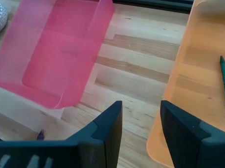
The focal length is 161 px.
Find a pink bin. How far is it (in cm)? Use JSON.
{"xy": [61, 45], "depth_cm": 36.3}
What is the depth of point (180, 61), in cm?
29.0
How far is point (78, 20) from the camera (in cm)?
36.7
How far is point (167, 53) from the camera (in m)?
0.30
